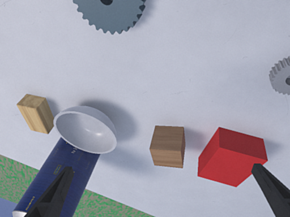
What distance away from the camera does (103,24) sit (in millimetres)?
164

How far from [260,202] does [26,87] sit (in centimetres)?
38.6

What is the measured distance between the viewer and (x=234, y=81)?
186mm

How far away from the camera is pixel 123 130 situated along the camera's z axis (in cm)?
27.7

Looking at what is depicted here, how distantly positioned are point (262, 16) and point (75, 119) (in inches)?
9.17

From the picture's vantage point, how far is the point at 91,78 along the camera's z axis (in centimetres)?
22.3

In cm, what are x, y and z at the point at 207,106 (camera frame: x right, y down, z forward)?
(6.5, -0.2, 21.4)

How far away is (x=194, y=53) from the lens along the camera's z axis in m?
0.175

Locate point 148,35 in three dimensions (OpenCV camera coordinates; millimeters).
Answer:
(3, -62, 173)

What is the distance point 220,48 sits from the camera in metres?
0.167

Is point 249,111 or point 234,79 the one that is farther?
point 249,111

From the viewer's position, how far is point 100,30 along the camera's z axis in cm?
18.0

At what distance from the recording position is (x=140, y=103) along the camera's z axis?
233 mm

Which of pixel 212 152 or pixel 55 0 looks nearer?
pixel 55 0

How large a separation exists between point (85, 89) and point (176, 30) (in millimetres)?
126

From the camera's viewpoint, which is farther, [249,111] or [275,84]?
[249,111]

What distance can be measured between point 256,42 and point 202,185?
24.7cm

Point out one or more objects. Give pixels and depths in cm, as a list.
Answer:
- bowl [86,129]: 28.5 cm
- can [51,170]: 25.6 cm
- block [168,146]: 22.7 cm
